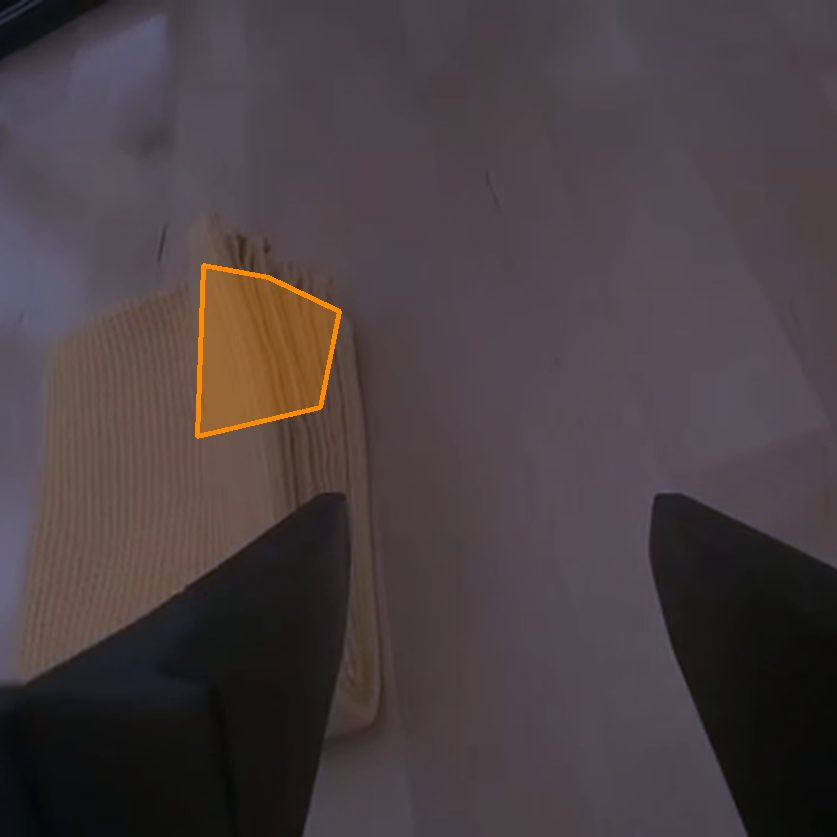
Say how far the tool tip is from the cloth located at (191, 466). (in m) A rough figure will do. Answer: 0.19m
